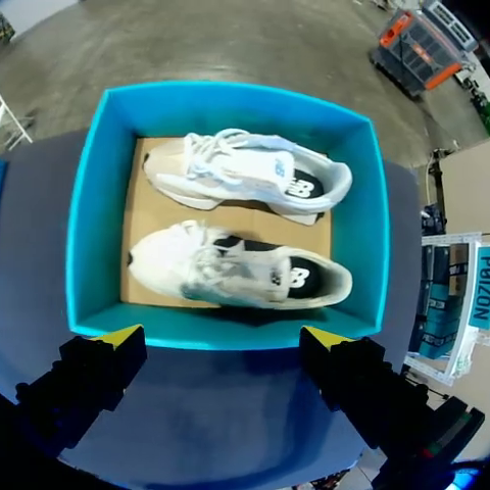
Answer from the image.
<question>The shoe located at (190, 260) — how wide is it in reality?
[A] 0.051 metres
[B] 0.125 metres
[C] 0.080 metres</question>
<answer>C</answer>
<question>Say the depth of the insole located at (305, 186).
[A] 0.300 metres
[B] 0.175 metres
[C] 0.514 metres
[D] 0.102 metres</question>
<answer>A</answer>
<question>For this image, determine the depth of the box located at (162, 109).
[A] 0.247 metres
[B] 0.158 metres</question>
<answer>A</answer>
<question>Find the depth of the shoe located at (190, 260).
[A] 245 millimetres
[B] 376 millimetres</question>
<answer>A</answer>
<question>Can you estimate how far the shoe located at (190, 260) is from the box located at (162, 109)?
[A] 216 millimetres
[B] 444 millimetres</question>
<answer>A</answer>
